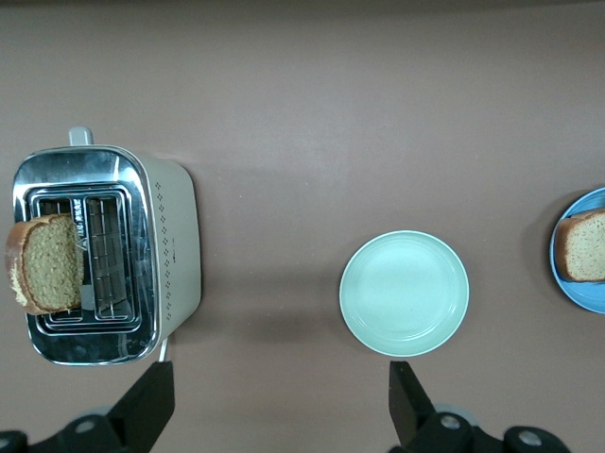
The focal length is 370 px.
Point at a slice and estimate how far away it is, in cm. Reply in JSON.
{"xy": [43, 257], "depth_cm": 38.1}
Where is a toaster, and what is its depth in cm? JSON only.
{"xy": [129, 202], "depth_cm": 40.0}
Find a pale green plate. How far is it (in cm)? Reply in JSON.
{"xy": [404, 283], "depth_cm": 57.9}
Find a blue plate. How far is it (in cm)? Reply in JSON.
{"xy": [587, 294], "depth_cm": 56.7}
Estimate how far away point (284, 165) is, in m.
0.574
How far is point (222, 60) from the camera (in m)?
0.562
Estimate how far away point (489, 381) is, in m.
0.595
